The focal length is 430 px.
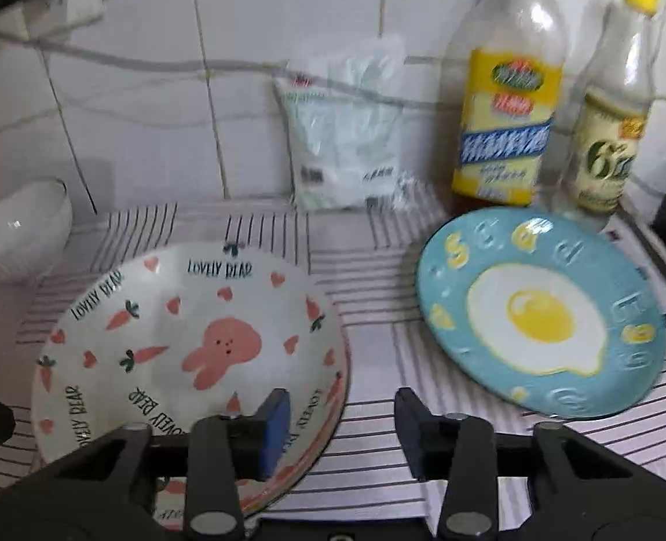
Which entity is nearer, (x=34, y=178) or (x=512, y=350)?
(x=512, y=350)

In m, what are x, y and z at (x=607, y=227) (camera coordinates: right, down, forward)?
(0.285, -0.049, 0.385)

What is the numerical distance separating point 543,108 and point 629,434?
0.809ft

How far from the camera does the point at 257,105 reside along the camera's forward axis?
1.197 ft

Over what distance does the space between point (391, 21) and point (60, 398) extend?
373 mm

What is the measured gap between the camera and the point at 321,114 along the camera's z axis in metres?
0.33

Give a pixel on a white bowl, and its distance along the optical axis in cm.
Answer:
(21, 227), 35.9 cm

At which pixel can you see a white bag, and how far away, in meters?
[346, 133], 0.334 meters

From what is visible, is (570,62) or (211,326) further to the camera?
(570,62)

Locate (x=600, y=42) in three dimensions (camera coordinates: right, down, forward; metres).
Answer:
(0.238, -0.211, 0.294)

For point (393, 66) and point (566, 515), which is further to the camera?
point (393, 66)

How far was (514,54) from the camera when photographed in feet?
0.89

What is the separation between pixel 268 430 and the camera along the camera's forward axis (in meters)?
0.09

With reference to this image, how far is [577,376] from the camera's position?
9.96 inches

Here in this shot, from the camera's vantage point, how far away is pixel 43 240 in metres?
0.31

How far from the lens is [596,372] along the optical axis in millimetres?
254

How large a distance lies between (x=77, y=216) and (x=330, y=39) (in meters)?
0.32

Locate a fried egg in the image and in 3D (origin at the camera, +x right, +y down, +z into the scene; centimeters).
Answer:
(543, 312), at (15.7, 2.9, 29.6)

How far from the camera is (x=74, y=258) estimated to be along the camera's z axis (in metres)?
0.36

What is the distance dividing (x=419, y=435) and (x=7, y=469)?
0.29m
